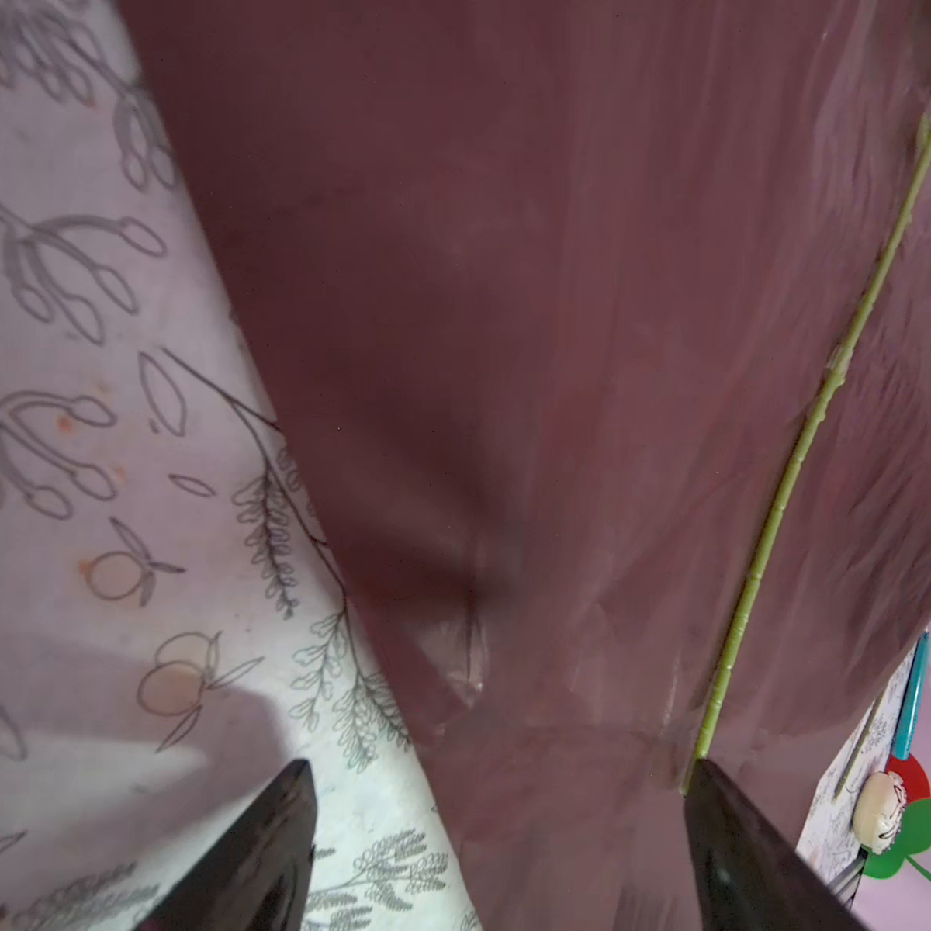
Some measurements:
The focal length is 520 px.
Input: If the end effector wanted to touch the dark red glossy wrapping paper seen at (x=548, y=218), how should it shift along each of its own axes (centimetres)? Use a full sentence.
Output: Measured from the fingertips in the gripper's frame, the dark red glossy wrapping paper seen at (x=548, y=218) lies 1.1 cm right, 8.6 cm up and 6.1 cm forward.
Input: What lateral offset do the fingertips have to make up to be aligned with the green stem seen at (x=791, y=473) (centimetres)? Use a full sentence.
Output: Centering the tool tip on the green stem seen at (x=791, y=473) calls for a sideways translation of 12.6 cm right.
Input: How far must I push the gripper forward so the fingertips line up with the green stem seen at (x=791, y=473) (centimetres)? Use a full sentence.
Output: The forward offset of the green stem seen at (x=791, y=473) from the gripper's fingertips along the gripper's pointing direction is 14.0 cm.
